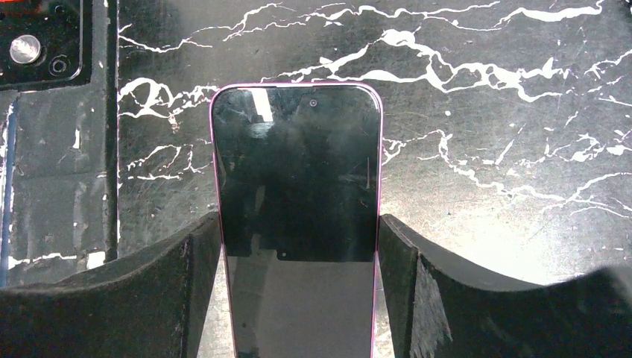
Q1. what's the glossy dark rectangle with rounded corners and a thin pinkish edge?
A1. a phone

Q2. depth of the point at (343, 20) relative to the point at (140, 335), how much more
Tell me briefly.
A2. About 0.132 m further away.

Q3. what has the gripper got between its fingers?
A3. it's got a phone between its fingers.

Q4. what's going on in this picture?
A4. two dark gripper fingers are on either side of a slim rectangular device with a glossy dark front, with a black, white-veined marble-look surface behind it.

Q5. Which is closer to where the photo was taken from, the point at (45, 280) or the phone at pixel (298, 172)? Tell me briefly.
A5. The phone at pixel (298, 172) is nearer.

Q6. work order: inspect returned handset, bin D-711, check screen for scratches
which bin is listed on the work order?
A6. the work order lists bin D-711.

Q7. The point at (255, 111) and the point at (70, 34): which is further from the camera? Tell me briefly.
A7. The point at (70, 34), it's more distant.

